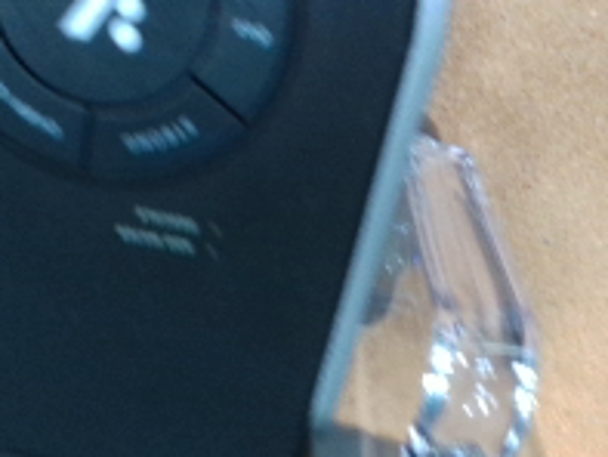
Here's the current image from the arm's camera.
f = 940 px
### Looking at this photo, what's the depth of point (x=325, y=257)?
About 18.8 centimetres.

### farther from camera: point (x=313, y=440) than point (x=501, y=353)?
Nope.

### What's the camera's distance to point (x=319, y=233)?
About 18.5 centimetres.

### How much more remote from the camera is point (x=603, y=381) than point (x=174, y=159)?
About 40.0 centimetres.

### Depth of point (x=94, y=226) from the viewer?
About 18.4 centimetres.

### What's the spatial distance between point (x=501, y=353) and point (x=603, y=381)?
About 35.5 centimetres.

